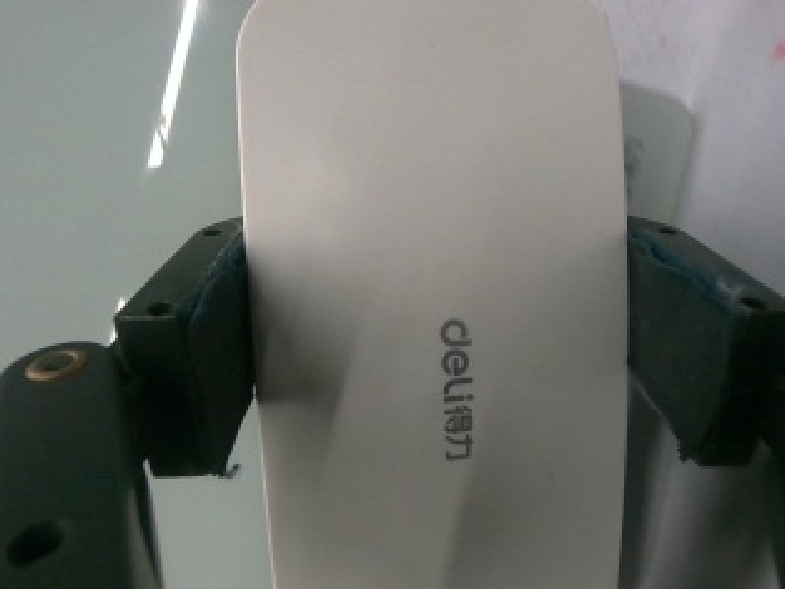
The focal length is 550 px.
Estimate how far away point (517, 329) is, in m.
0.090
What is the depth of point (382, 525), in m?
0.093
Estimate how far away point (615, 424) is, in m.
0.094
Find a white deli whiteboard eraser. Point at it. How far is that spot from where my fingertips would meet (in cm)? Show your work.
Where the fingertips would meet: pixel (430, 265), depth ≈ 10.8 cm
White deli whiteboard eraser: pixel (435, 144), depth ≈ 8.7 cm
Ahead = object depth − fingertip depth = 8.7 − 10.8 = -2.1 cm
Right of the fingertips ≈ 0.0 cm
Down from the fingertips ≈ -1.8 cm
Total distance = √(ahead² + right² + down²) = √((-2.1)² + 0.0² + (-1.8)²) = 2.8 cm
